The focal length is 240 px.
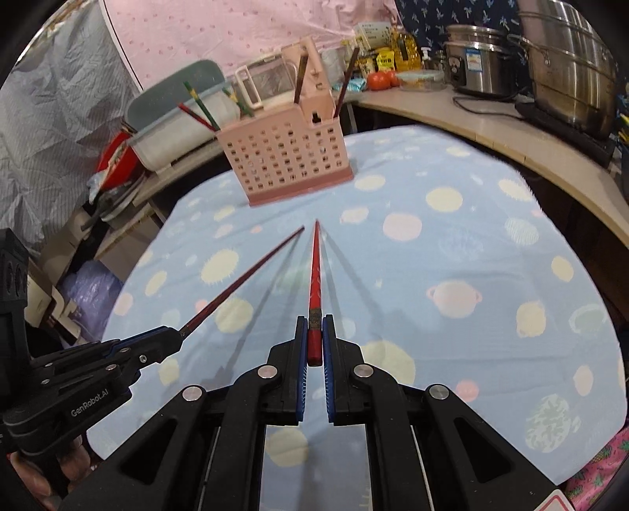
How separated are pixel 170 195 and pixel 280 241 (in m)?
0.621

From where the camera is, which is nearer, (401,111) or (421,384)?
(421,384)

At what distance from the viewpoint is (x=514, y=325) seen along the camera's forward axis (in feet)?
0.507

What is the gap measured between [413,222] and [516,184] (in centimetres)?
21.3

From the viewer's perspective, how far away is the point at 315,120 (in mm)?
355

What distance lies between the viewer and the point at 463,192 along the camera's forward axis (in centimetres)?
28.2

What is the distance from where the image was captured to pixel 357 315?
0.212 meters

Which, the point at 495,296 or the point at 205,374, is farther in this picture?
the point at 205,374

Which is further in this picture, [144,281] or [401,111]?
[401,111]

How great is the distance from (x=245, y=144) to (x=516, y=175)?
1.471 ft

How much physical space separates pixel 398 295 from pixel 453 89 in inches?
34.35

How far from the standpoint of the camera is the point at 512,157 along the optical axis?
289 mm

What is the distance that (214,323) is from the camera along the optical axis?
25.3cm

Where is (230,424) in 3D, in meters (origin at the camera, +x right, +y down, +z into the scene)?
(-0.024, 0.045, 0.054)

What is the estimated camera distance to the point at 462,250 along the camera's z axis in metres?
0.224

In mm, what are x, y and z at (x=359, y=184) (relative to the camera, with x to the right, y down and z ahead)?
(66, -123, 359)

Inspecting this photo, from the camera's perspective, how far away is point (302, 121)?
11.93 inches
